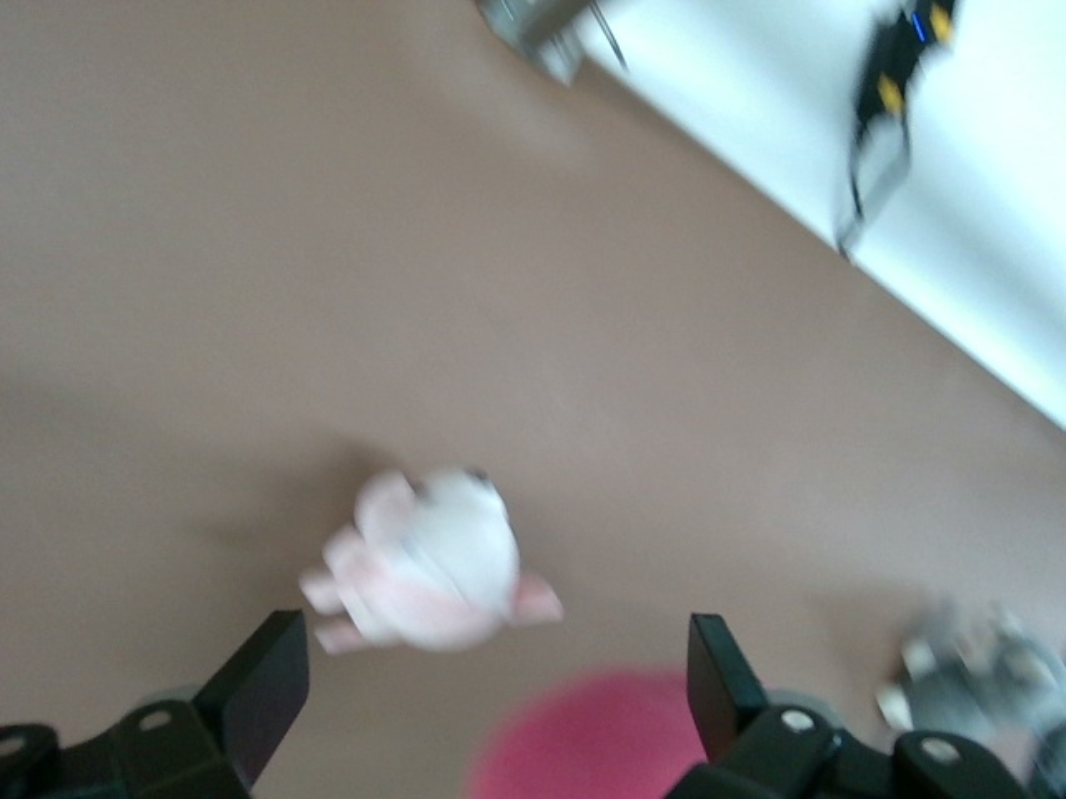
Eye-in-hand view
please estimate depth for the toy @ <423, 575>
0.375 m, roughly.
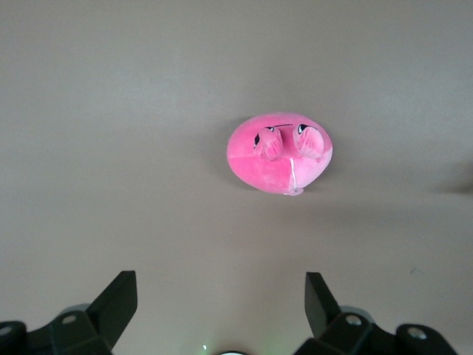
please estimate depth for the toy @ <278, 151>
0.441 m, roughly.
